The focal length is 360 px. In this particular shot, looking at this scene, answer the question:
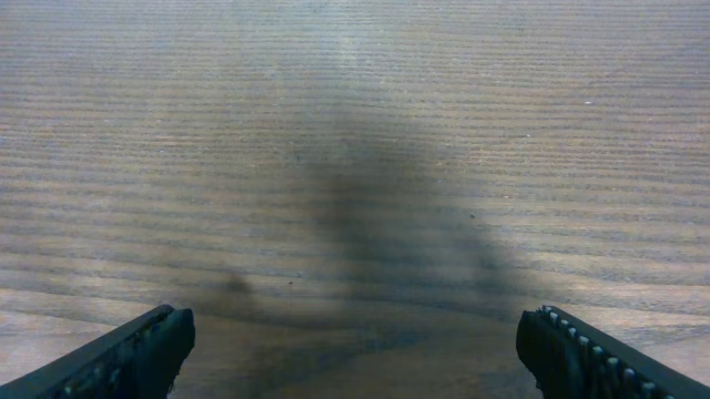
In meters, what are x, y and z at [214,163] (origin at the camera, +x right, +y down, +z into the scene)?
(-0.062, -0.016, 0.155)

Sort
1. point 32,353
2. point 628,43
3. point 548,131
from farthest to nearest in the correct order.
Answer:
1. point 628,43
2. point 548,131
3. point 32,353

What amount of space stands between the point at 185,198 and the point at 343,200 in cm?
6.5

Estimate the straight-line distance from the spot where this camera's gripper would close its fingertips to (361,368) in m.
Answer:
0.036

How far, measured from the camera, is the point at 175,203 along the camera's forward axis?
0.147 meters

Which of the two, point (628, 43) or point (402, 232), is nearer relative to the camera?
point (402, 232)

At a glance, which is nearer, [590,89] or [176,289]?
[176,289]

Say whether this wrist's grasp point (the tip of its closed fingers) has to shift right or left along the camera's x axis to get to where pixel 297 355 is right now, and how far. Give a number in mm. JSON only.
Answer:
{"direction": "left", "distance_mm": 20}

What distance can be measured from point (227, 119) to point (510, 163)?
12.7 cm

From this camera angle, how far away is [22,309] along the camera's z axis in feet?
0.429

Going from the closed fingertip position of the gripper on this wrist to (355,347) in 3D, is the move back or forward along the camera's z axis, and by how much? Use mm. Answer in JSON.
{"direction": "forward", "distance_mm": 30}

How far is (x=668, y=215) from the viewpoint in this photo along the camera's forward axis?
5.62 inches

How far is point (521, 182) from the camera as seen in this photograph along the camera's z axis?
150 mm

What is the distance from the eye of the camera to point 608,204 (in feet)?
0.476

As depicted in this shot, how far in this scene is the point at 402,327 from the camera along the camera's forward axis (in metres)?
0.128

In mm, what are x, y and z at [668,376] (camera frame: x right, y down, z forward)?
(53, 30, 61)

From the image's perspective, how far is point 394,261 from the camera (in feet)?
0.450

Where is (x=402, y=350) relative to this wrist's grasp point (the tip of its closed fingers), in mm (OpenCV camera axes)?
(16, 19, 29)

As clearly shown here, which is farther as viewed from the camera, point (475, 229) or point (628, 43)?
point (628, 43)

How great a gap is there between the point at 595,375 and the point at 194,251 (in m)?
0.131

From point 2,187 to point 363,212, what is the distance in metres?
0.153

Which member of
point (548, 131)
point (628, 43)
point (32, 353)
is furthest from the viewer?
point (628, 43)

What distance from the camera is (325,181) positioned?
0.151 m

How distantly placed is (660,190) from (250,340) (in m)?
0.173

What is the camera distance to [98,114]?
16.6 cm

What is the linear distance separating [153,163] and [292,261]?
7.7 centimetres

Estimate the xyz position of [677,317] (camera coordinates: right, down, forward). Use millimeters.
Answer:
(114, 42, 128)
